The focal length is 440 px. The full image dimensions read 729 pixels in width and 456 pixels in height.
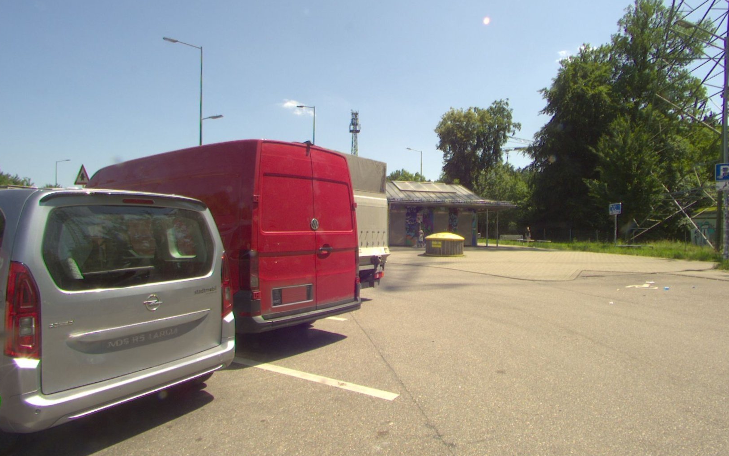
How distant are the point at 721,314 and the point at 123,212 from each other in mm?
9123

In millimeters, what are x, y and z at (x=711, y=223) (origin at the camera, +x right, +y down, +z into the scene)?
(28813, -303, 34921)

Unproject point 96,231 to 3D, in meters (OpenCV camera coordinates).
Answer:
(-1.87, 0.02, 3.18)

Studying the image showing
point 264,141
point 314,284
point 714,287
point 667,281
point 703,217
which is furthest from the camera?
point 703,217

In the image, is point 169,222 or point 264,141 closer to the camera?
point 169,222

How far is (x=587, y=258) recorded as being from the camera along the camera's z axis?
66.6 feet

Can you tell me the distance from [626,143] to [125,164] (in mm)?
33628

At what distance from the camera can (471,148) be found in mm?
63639

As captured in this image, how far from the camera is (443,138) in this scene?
63283 mm

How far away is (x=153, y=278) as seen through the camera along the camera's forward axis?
134 inches

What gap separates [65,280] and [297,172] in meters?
2.83

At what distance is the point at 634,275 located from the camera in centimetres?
1375

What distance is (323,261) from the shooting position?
5.65m

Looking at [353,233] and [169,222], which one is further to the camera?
[353,233]

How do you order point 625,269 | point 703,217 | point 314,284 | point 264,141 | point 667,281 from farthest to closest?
point 703,217, point 625,269, point 667,281, point 314,284, point 264,141

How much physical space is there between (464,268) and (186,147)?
40.8 feet

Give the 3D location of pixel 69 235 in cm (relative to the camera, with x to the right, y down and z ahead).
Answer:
(-209, 5, 324)

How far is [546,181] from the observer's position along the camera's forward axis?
161 ft

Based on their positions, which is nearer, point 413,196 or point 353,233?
point 353,233

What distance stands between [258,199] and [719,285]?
497 inches

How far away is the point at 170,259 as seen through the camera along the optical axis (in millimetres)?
4370

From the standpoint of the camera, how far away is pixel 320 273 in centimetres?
560

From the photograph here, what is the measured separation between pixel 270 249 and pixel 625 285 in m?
10.4
